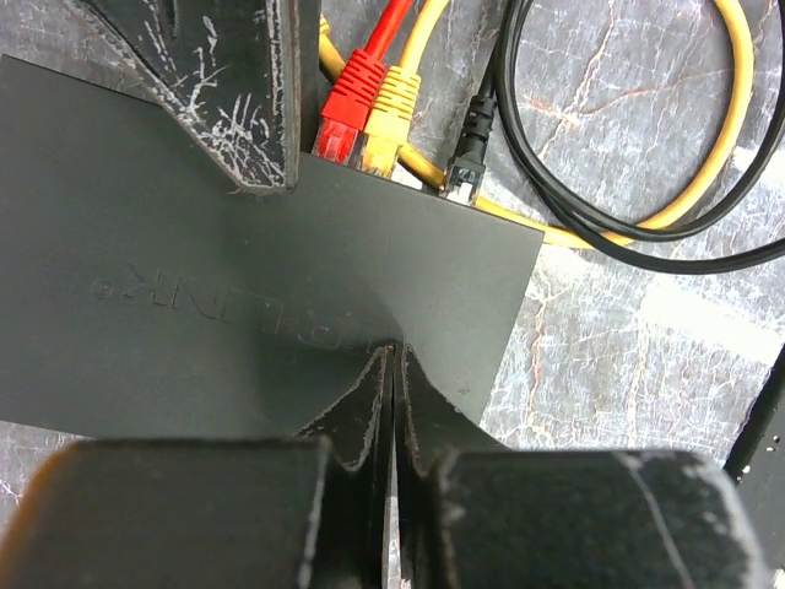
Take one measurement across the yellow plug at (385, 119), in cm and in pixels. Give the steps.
Physical span ≈ 1.3 cm
Opposite edges: (370, 116), (410, 126)
Apparent span = √((410 − 370)² + (126 − 116)²) = 41 px
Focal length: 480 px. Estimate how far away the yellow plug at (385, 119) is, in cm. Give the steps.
Depth = focal length × physical span / apparent span = 480 × 1.3 / 41 = 15.2 cm
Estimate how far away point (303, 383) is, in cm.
15.6
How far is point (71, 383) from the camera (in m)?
0.151
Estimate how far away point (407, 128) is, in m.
0.155
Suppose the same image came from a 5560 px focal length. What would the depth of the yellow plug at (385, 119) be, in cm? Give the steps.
Depth = focal length × physical span / apparent span = 5560 × 1.3 / 41 = 176.3 cm
